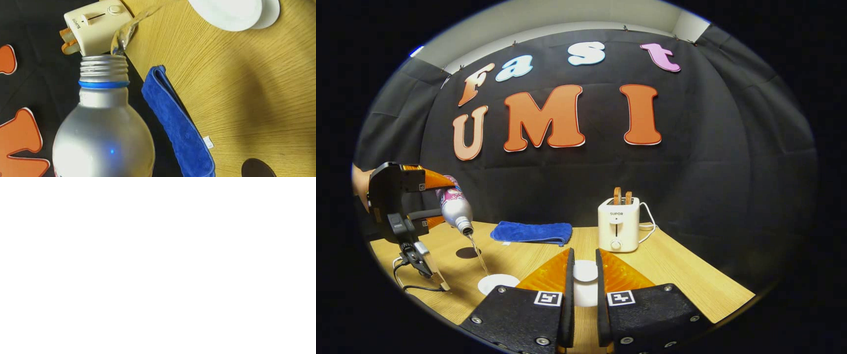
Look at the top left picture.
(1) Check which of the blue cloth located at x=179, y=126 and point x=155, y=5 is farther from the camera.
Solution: the blue cloth located at x=179, y=126
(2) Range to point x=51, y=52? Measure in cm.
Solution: around 60.6 cm
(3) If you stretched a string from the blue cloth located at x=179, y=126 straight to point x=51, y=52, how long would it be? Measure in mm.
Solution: around 542 mm
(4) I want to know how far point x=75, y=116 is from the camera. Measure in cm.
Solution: around 9.0 cm
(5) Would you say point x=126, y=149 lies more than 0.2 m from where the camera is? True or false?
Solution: false
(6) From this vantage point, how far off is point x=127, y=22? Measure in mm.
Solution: around 503 mm
